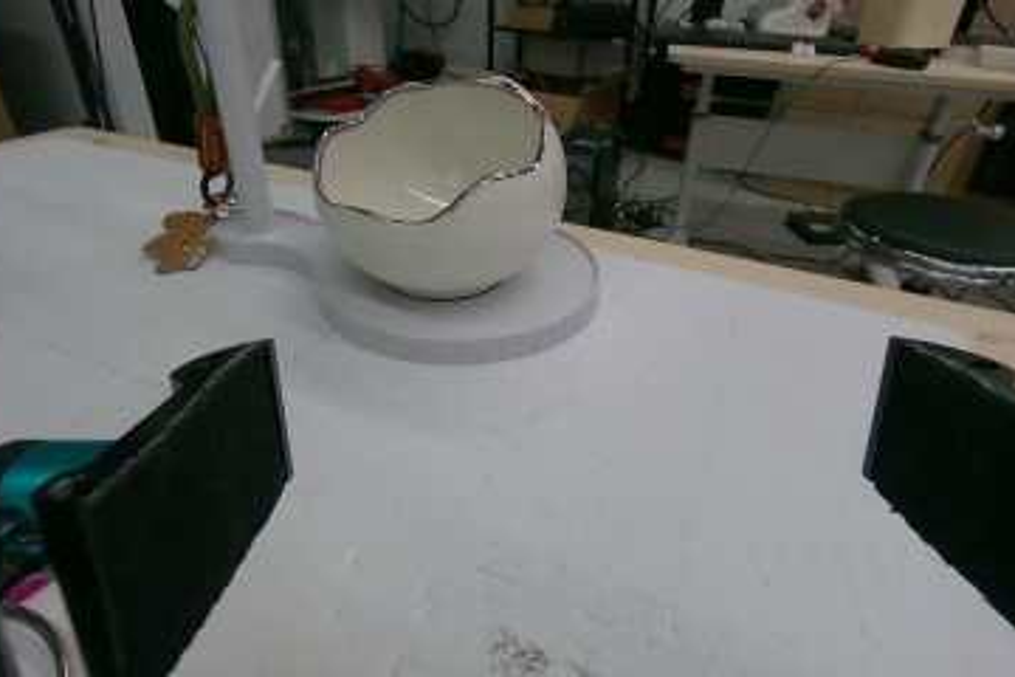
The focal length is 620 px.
Tell me the width of the white bowl located at column 441, row 179 in the real world. Report lengths in mm. Around 123mm
